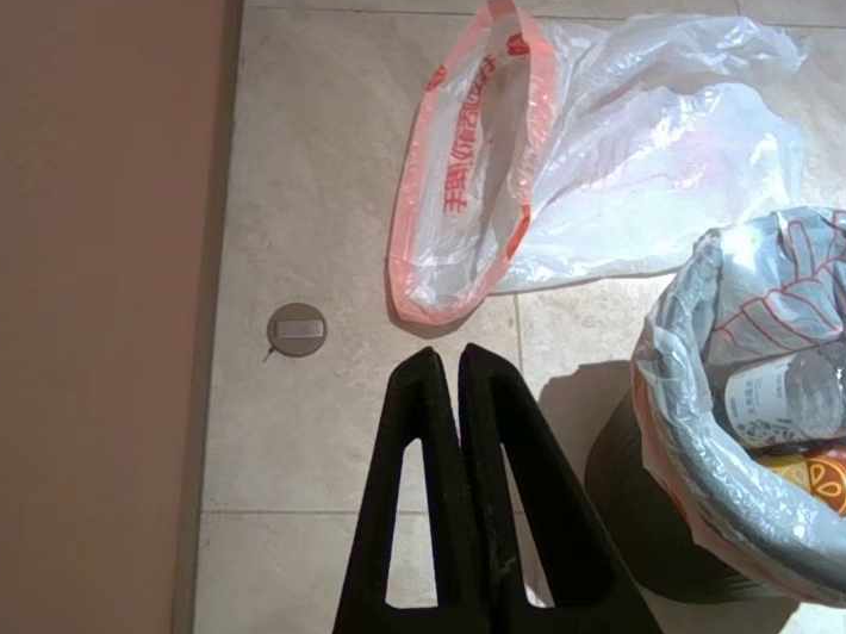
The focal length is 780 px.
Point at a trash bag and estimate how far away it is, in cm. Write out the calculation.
Pixel: (601, 143)
Endpoints: (407, 156), (796, 187)
Apparent size = √((796 − 407)² + (187 − 156)²) = 390 px
True size ≈ 41.7 cm
Distance = focal length × true size ÷ apparent size = 780 × 41.7 ÷ 390 = 83.4 cm
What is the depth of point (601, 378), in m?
0.777
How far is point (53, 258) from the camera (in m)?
0.407
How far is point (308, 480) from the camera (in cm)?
71.1
